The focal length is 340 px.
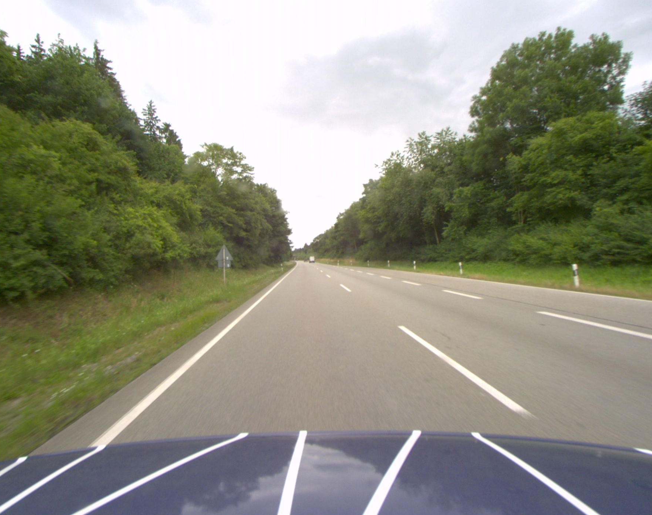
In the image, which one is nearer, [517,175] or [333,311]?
[333,311]

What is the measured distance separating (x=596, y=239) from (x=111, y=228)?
23.6 metres

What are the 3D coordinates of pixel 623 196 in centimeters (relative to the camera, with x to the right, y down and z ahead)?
(1736, -360, 2116)

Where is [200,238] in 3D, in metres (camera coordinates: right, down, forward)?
(-9.47, -1.41, 24.48)

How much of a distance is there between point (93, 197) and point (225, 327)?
301 inches

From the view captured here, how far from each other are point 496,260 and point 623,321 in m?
20.9

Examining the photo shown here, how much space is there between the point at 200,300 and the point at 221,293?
1551mm

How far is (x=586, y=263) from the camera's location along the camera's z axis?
63.3 feet

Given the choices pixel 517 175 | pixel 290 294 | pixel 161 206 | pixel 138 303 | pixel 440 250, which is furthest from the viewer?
pixel 440 250

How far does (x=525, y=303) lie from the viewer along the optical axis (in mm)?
11268

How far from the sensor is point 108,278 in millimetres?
10829

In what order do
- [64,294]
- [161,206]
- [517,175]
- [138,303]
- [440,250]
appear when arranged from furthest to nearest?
[440,250] > [517,175] > [161,206] > [138,303] > [64,294]

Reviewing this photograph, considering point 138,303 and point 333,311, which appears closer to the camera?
point 333,311

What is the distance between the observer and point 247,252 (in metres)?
37.2

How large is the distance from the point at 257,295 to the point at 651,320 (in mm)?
13127

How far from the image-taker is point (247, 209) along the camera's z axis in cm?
3513

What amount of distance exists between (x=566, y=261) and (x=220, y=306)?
776 inches

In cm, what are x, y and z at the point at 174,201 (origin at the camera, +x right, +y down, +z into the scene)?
(-1085, -397, 2316)

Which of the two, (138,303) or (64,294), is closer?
(64,294)

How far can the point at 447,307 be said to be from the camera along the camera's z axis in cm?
1090

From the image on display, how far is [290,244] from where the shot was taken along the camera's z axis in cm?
6731

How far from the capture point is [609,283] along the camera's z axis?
16.6 metres

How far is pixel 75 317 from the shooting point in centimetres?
844
